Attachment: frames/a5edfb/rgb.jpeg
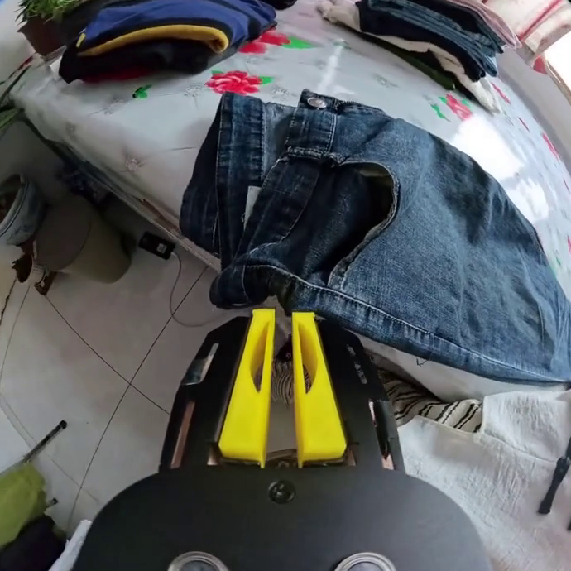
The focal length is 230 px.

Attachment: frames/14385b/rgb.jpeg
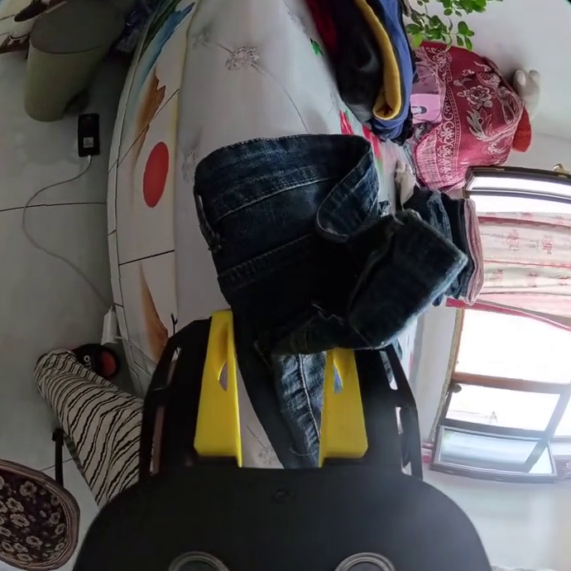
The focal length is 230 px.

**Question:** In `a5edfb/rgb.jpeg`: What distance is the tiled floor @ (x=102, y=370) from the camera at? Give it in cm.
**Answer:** 92.1 centimeters.

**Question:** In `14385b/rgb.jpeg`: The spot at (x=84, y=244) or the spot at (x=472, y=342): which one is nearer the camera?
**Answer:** The spot at (x=84, y=244).

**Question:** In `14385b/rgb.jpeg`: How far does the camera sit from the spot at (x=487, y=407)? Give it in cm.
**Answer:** 161.4 centimeters.

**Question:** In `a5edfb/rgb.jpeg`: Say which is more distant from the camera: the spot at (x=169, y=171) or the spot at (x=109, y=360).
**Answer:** The spot at (x=109, y=360).

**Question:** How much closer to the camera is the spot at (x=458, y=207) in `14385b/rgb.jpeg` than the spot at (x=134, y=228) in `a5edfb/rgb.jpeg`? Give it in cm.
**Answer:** 42.1 centimeters.

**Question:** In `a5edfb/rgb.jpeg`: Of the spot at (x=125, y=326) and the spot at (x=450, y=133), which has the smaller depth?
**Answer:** The spot at (x=450, y=133).

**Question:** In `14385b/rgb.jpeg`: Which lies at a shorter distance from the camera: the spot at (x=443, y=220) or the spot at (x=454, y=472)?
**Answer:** The spot at (x=443, y=220).

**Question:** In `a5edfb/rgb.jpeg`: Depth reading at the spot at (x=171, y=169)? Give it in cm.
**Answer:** 24.3 centimeters.

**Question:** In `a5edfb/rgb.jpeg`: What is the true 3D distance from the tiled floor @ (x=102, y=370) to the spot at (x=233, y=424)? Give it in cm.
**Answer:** 131.2 centimeters.

